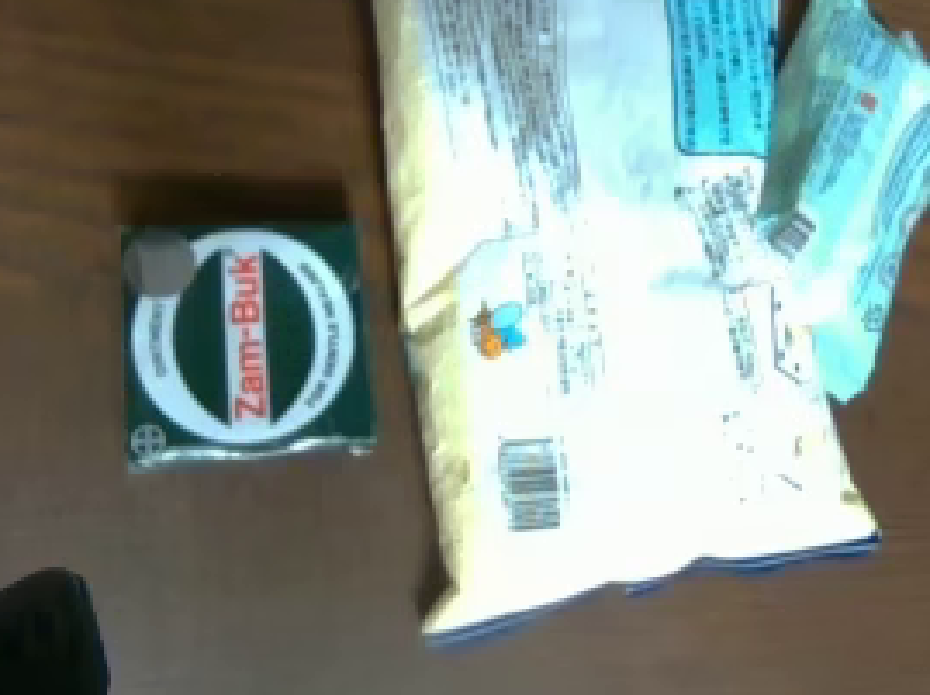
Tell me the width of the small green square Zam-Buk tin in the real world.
Roughly 5.9 cm.
